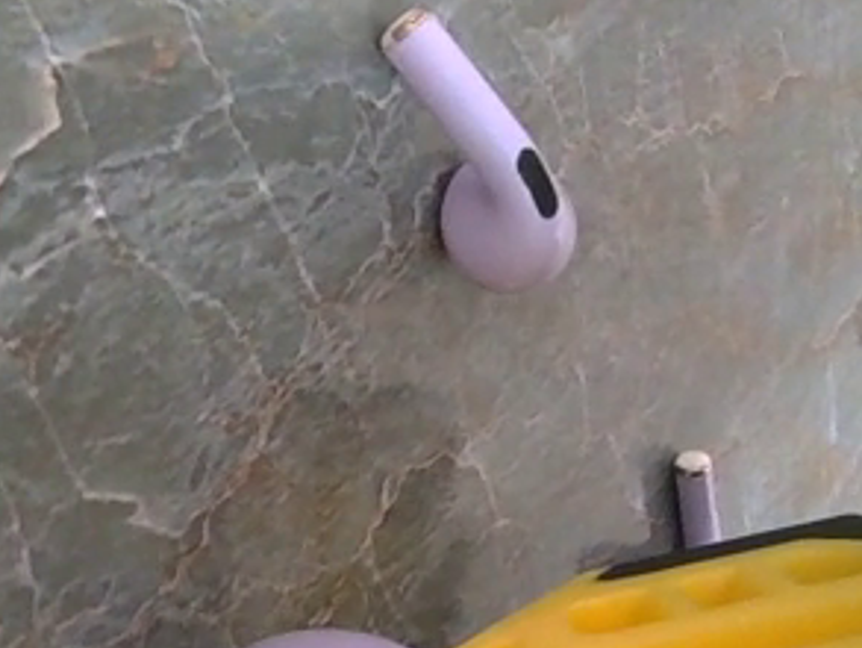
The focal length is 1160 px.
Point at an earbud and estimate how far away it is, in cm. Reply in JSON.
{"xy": [510, 225], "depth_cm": 11.9}
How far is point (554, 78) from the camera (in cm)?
14.0
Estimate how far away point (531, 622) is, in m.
0.130
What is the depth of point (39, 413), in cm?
9.2
